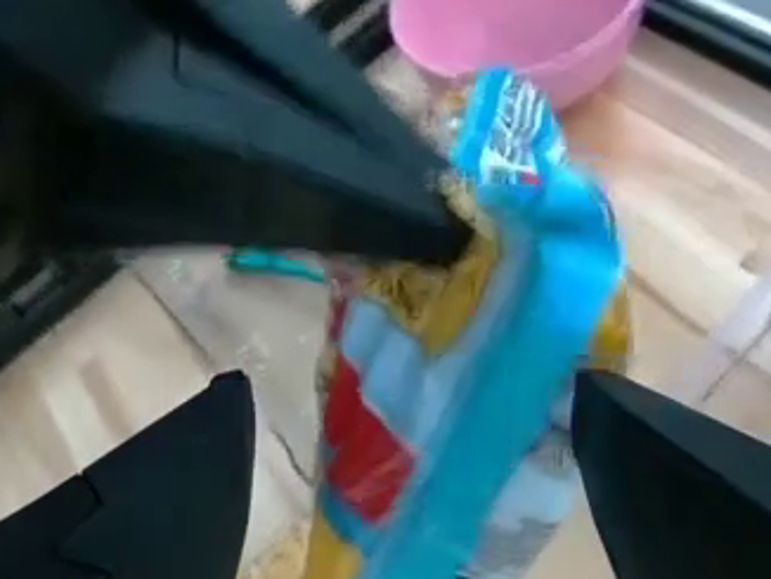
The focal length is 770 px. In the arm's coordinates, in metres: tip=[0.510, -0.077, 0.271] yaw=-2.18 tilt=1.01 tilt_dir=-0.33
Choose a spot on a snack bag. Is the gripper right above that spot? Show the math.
Snack bag: at (469, 358)
Spot straight below the gripper: (441, 429)
Gap right in the image ~ 0.006 m
Gap up in the image ~ 0.009 m
Image right, in the arm's axes = (cos(yaw), sin(yaw)) = (cos(-2.18), sin(-2.18)) = (-0.572, -0.820)
Image up, in the arm's axes = (-sin(yaw), cos(yaw)) = (0.820, -0.572)
Move = gap right * image right + gap up * image up = 0.006 * (-0.572, -0.820) + 0.009 * (0.820, -0.572) = (0.004, -0.010) m
Target = tip + move = (0.510, -0.077) + (0.004, -0.010) = (0.514, -0.087) m
Length of the move = sqrt(0.004**2 + (-0.010)**2) = 0.011 m
Lined up (within 0.02 m)? 0.011 < 0.02, so yes
